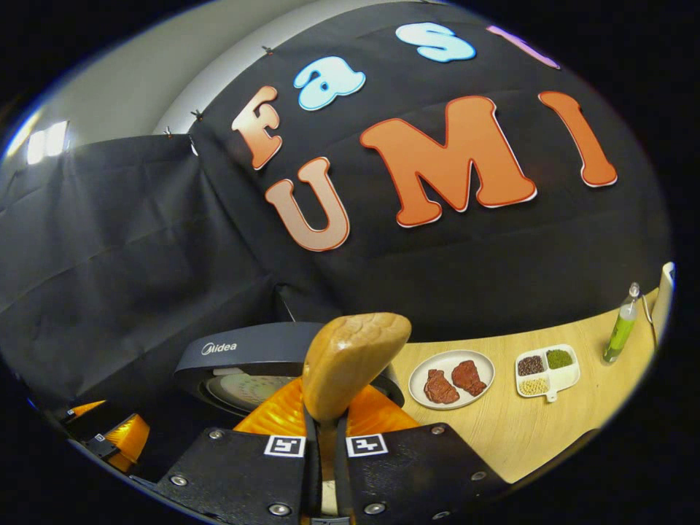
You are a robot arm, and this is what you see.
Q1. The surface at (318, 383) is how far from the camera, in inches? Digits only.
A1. 3.1

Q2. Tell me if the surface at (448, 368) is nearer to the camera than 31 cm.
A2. No

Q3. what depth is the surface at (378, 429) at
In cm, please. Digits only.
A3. 7.6

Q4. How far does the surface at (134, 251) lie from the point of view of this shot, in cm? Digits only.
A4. 52.5

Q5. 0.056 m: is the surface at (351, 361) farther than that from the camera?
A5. Yes

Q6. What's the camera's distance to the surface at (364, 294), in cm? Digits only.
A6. 77.1

